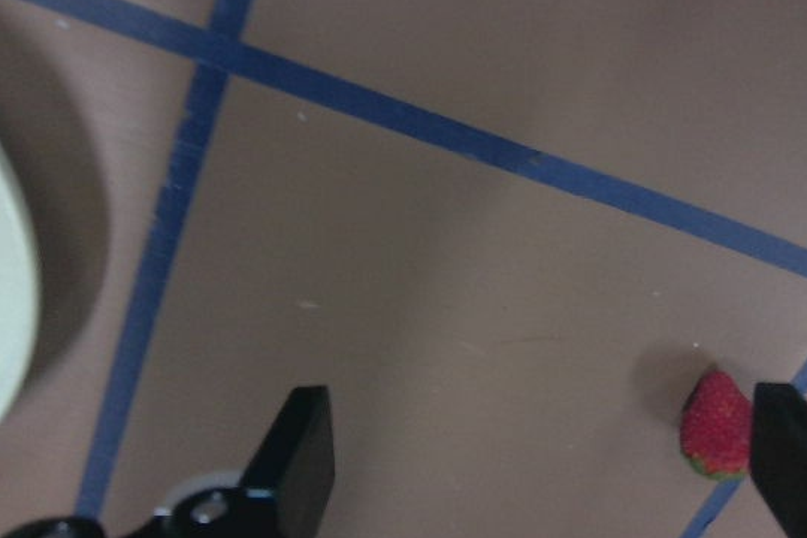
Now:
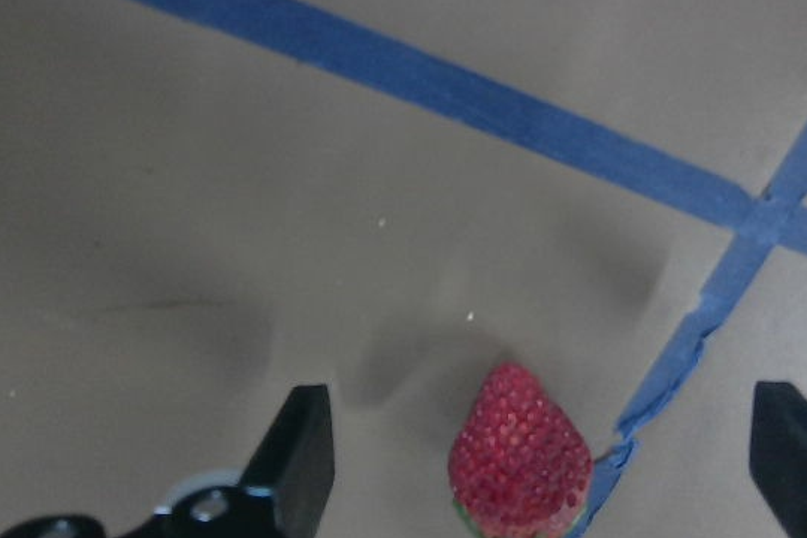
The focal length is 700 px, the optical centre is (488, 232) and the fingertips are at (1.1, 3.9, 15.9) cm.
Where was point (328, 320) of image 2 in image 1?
[617, 347]
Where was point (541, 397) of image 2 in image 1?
[738, 391]
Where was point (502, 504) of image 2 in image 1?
[723, 450]
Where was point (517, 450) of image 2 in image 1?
[730, 420]
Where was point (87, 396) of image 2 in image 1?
[476, 391]
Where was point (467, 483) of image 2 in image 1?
[699, 438]
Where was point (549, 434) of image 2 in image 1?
[746, 412]
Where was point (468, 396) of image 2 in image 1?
[687, 390]
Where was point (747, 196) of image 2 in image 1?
out of view
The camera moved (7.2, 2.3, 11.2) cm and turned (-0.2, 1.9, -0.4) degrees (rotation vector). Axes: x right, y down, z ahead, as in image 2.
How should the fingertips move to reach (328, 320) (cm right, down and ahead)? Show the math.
Match in image 1: (617, 347)
Lens distortion: small
With the camera's turn undone = (617, 347) rotated by (0.2, -1.9, 0.4) degrees = (592, 345)
Parallax in x = 592 - 328 = 264 px
Pixels from centre = 592 - 488 = 104 px
Depth = (focal length · move right - pixels from centre · move ahead) / parallax = (700 · 7.2 - 104 · 11.2) / 264 = (5040 - 1164.8) / 264 = 3875.2 / 264 = 14.7 cm
Right of the camera = (x - centre x) · depth / focal length = (328 - 488) · 14.7 / 700 = -3.4 cm
Down from the camera = (y - centre y) · depth / focal length = (320 - 232) · 14.7 / 700 = 1.8 cm
From the fingertips = (right, down, depth) - fingertips = (-3.4, 1.8, 14.7) - (1.1, 3.9, 15.9) = (-4.5, -2.1, -1.2) cm
Between the fingers? no
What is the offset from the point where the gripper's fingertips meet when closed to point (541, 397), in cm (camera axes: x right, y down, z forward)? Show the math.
Match in image 1: (738, 391)
Lens distortion: small
With the camera's turn undone = (738, 391) rotated by (0.2, -1.9, 0.4) degrees = (711, 388)
Parallax in x = 711 - 541 = 170 px
Pixels from centre = 711 - 488 = 223 px
Depth = (focal length · move right - pixels from centre · move ahead) / parallax = (700 · 7.2 - 223 · 11.2) / 170 = (5040 - 2497.6) / 170 = 2542.4 / 170 = 15.0 cm
Right of the camera = (x - centre x) · depth / focal length = (541 - 488) · 15.0 / 700 = 1.1 cm
Down from the camera = (y - centre y) · depth / focal length = (397 - 232) · 15.0 / 700 = 3.5 cm
From the fingertips = (right, down, depth) - fingertips = (1.1, 3.5, 15.0) - (1.1, 3.9, 15.9) = (0.0, -0.4, -0.9) cm
Between the fingers? yes
